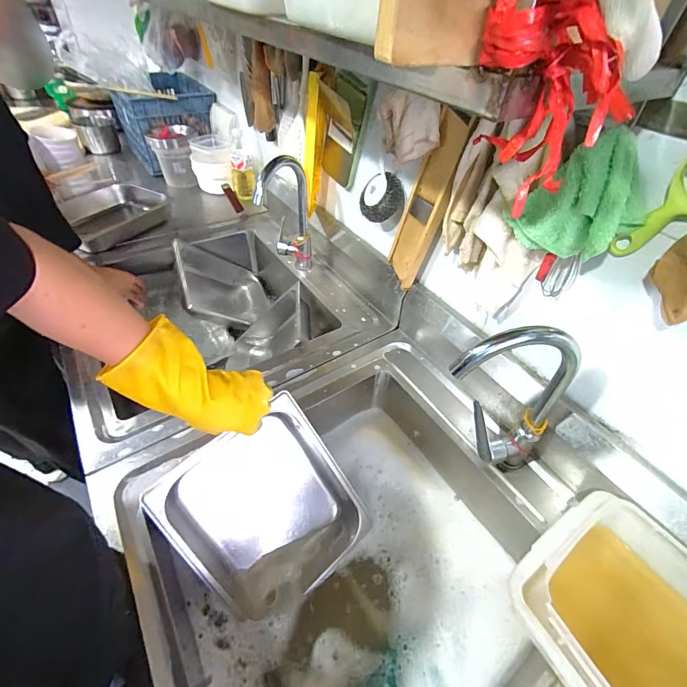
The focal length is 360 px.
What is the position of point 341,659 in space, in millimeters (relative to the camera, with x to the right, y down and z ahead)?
(-2, 484, 574)

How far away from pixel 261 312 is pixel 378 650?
83.5 centimetres

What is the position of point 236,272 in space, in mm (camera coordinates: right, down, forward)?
(-349, -236, 1202)

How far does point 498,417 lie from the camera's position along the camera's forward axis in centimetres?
67.5

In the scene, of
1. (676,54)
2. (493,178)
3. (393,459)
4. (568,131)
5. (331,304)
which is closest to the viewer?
(676,54)

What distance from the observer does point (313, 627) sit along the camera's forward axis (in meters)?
0.598

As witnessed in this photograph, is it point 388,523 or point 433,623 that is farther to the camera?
point 388,523

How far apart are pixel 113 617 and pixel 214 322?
76.8 cm

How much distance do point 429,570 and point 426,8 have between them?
750 millimetres

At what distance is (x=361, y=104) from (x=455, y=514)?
0.832m

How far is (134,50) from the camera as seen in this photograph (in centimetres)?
128.9

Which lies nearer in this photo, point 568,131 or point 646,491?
point 568,131

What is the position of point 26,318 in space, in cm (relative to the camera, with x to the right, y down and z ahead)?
(-32.8, -2.7, 38.8)

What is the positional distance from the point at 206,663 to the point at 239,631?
0.175 ft

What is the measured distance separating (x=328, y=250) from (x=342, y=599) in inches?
31.06

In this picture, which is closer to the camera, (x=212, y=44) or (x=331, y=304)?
(x=331, y=304)

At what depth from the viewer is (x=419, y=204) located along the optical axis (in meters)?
0.684

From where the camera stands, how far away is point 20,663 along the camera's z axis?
25.0cm

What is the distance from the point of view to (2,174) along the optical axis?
611 millimetres

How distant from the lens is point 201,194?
1.242 meters

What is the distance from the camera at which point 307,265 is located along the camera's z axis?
1.017 metres

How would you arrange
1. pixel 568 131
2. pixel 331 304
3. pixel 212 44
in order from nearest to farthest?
pixel 568 131
pixel 331 304
pixel 212 44

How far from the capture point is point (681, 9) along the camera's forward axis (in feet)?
0.986
